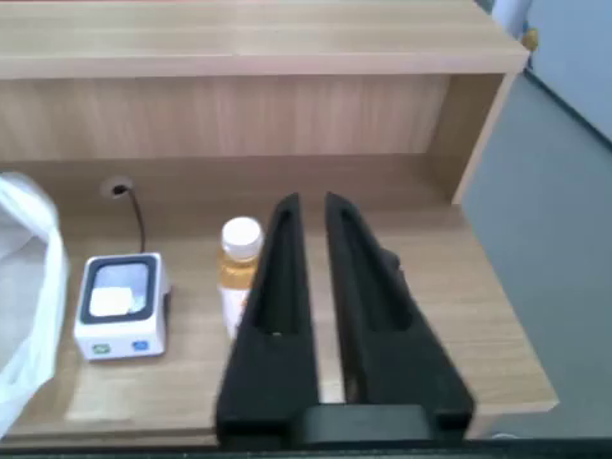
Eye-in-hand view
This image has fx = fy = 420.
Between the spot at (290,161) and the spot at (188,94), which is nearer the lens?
the spot at (188,94)
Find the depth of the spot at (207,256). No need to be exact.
0.61 m
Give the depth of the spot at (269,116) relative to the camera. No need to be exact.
0.69 m
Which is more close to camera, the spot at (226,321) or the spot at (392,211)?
the spot at (226,321)
